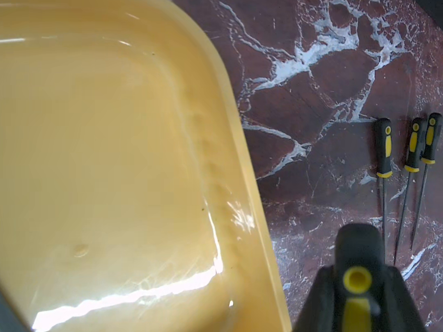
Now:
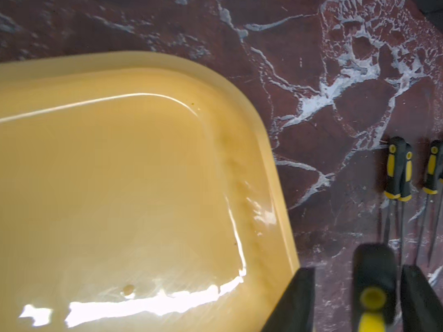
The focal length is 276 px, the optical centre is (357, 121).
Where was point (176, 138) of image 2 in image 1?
[135, 89]
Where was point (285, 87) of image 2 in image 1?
[257, 48]
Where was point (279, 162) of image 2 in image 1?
[250, 127]
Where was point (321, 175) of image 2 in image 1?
[296, 144]
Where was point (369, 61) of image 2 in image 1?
[347, 30]
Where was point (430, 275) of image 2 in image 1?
[413, 258]
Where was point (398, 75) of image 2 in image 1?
[378, 48]
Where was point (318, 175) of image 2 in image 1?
[293, 144]
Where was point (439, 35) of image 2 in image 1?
[421, 11]
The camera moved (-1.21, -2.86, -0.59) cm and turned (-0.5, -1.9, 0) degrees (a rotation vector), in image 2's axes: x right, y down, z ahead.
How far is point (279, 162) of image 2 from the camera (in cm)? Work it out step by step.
Same point in image 1: (250, 127)
Lens distortion: small
With the camera's turn undone = (250, 127) rotated by (0.5, 1.9, 0) degrees = (260, 125)
Parallax in y = 125 - 162 = -37 px
Pixels from centre = 125 - 121 = 4 px
Depth = (focal length * move down - pixels from centre * move ahead) / parallax = (276 * (-2.86) - 4 * (-0.59)) / (-37) = (-789.36 - (-2.36)) / (-37) = -787 / (-37) = 21.3 cm
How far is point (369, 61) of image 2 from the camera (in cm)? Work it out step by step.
Same point in image 1: (347, 30)
Lens distortion: small, but non-square pixels can throw off triangulation
Depth by eye: about 26.8 cm
